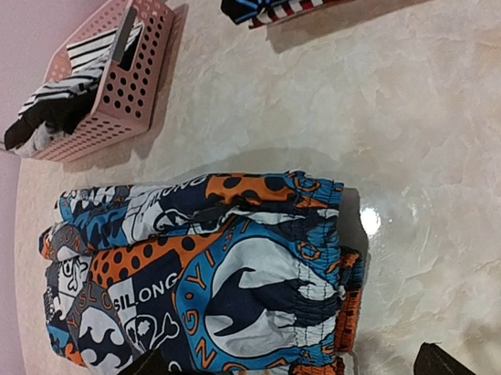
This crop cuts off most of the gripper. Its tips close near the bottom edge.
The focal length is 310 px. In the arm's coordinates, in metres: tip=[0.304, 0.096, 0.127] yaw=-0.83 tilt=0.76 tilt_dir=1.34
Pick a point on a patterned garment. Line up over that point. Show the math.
Patterned garment: pixel (223, 271)
Where the gripper would land: (374, 312)
Error right in the picture ≈ -0.093 m
Error up in the picture ≈ 0.030 m
Picture right, in the arm's axes = (cos(yaw), sin(yaw)) = (cos(-0.83), sin(-0.83)) = (0.675, -0.738)
Picture up, in the arm's axes = (-sin(yaw), cos(yaw)) = (0.738, 0.675)
Move = error right × picture right + error up × picture up = -0.093 × (0.675, -0.738) + 0.030 × (0.738, 0.675) = (-0.041, 0.089) m
New position = tip + move = (0.304, 0.096) + (-0.041, 0.089) = (0.263, 0.185) m
Distance to move = √((-0.041)² + 0.089²) = 0.098 m
Lined up before moving (within 0.02 m)? 0.098 ≥ 0.02, so no
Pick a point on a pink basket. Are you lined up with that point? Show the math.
Pink basket: pixel (119, 116)
Where the gripper would land: (374, 312)
Error right in the picture ≈ -0.241 m
Error up in the picture ≈ 0.189 m
Picture right, in the arm's axes = (cos(yaw), sin(yaw)) = (cos(-0.83), sin(-0.83)) = (0.675, -0.738)
Picture up, in the arm's axes = (-sin(yaw), cos(yaw)) = (0.738, 0.675)
Move = error right × picture right + error up × picture up = -0.241 × (0.675, -0.738) + 0.189 × (0.738, 0.675) = (-0.023, 0.305) m
New position = tip + move = (0.304, 0.096) + (-0.023, 0.305) = (0.281, 0.401) m
Distance to move = √((-0.023)² + 0.305²) = 0.306 m
Lined up (within 0.02 m)? 0.306 ≥ 0.02, so no
